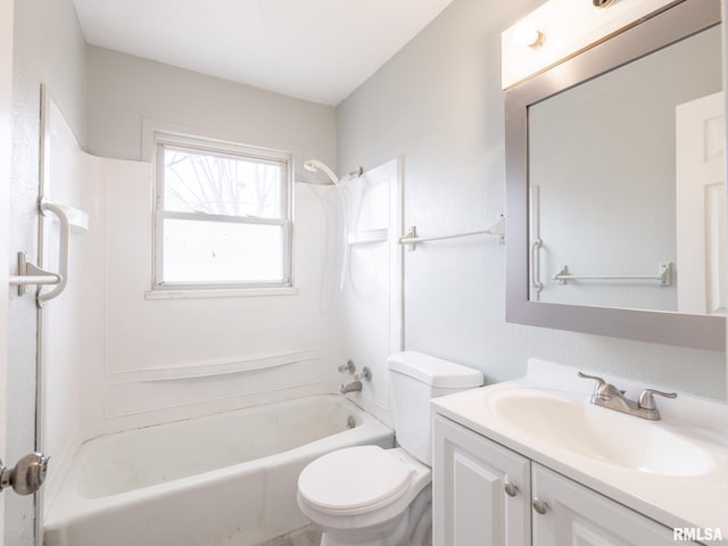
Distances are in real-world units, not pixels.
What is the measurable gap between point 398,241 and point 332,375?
4.05 ft

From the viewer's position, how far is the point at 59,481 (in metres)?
1.49

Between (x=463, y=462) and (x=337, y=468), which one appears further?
(x=337, y=468)

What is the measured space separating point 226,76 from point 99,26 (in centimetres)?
66

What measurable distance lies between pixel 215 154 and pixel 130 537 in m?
2.06

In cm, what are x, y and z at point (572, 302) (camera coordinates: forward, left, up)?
(110, -66, -9)

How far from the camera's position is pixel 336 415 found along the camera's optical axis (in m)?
2.39

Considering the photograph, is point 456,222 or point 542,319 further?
point 456,222

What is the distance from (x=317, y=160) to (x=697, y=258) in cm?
213

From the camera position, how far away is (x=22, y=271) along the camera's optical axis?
1.04 meters

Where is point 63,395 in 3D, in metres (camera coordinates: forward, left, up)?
(1.54, 1.34, -0.54)

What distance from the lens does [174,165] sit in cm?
220

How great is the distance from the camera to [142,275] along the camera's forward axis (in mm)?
2020

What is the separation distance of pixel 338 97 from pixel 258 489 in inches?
96.4

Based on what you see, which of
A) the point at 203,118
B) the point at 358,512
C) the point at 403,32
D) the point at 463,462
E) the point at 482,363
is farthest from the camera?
the point at 203,118

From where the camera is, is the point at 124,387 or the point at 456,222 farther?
the point at 124,387

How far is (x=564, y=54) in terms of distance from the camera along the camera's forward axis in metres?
1.09

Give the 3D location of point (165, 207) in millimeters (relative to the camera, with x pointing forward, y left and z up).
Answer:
(2143, 1231, 406)

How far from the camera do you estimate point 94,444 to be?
1.83 m

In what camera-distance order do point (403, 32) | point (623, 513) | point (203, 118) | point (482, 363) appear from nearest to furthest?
point (623, 513) → point (482, 363) → point (403, 32) → point (203, 118)

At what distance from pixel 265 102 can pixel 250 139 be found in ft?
0.96

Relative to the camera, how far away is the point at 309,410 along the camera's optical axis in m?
2.43

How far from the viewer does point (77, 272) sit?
1748 millimetres
